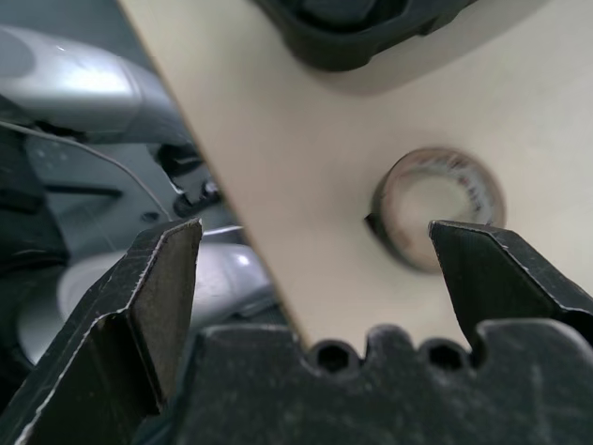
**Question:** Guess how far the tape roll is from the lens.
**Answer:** 6.1 in.

